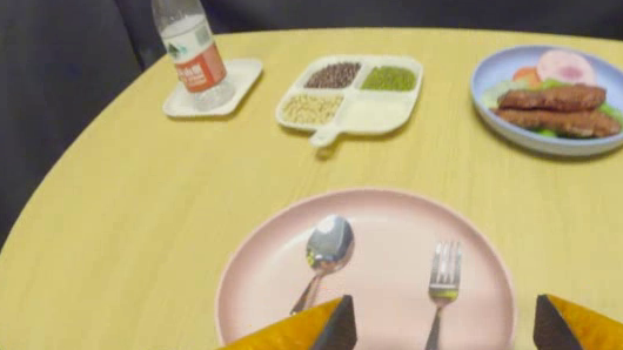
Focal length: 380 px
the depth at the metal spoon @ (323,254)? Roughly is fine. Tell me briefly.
The camera is separated from the metal spoon @ (323,254) by 28 cm.

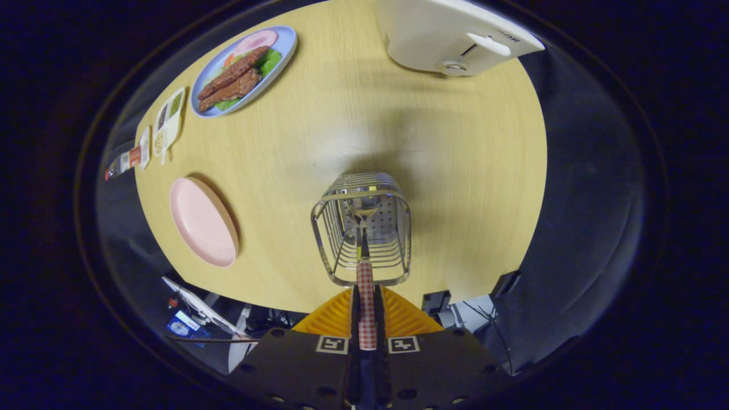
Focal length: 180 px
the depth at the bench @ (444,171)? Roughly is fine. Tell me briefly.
The camera is separated from the bench @ (444,171) by 21 cm.

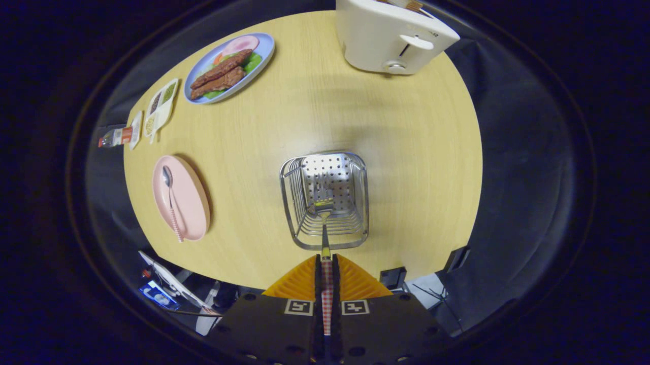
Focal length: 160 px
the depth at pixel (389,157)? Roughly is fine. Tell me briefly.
The camera is separated from pixel (389,157) by 22 cm.

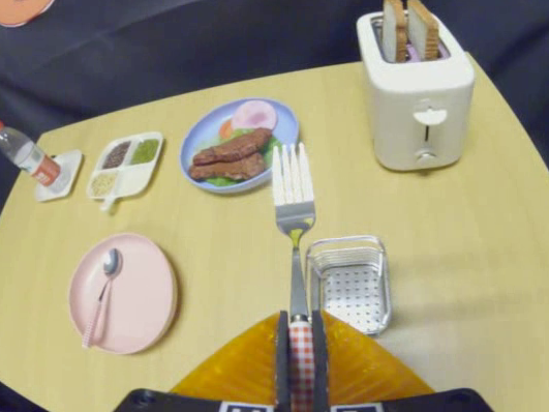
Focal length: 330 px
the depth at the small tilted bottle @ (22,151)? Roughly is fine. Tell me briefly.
The camera is separated from the small tilted bottle @ (22,151) by 52 cm.

